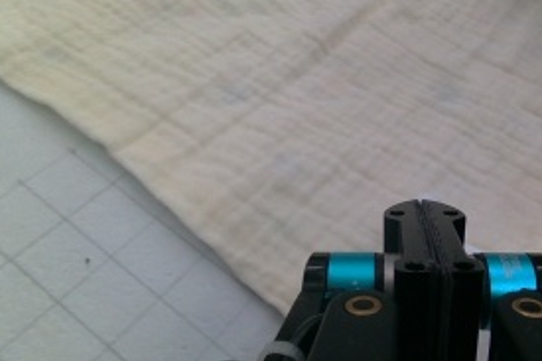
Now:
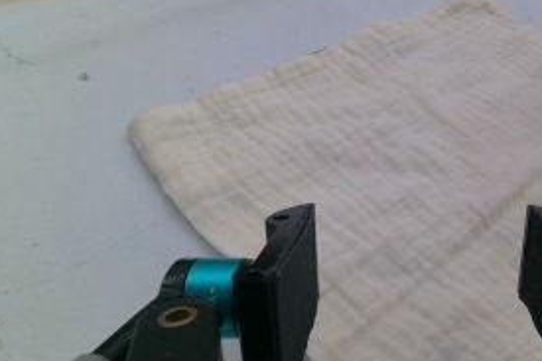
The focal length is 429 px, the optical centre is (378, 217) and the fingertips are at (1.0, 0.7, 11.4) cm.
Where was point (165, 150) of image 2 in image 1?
out of view
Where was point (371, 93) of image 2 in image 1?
out of view
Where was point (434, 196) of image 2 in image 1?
[273, 31]
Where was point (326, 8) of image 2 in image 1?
out of view
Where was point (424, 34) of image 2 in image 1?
out of view
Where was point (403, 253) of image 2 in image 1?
[238, 83]
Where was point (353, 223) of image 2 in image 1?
[186, 63]
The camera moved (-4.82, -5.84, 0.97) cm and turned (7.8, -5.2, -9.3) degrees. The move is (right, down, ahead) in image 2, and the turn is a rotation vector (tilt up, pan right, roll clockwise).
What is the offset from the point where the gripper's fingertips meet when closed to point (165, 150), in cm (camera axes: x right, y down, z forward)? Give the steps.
In image 1: out of view, so can't triangulate
Depth by eye ≈ 21.1 cm
Right of the camera = (x − centre x) × depth / focal length = (165 − 378) × 21.1 / 429 = -10.5 cm
Down from the camera = (y − centre y) × depth / focal length = (150 − 217) × 21.1 / 429 = -3.3 cm
Offset = (right, down, depth) − fingertips = (-10.5, -3.3, 21.1) − (1.0, 0.7, 11.4) = (-11.5, -4.0, 9.7) cm
Between the fingers? no
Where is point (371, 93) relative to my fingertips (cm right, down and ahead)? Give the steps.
In image 1: out of view, so can't triangulate
Depth by eye ≈ 26.2 cm
Right of the camera = (x − centre x) × depth / focal length = (371 − 378) × 26.2 / 429 = -0.4 cm
Down from the camera = (y − centre y) × depth / focal length = (93 − 217) × 26.2 / 429 = -7.6 cm
Offset = (right, down, depth) − fingertips = (-0.4, -7.6, 26.2) − (1.0, 0.7, 11.4) = (-1.4, -8.3, 14.8) cm
Between the fingers? no
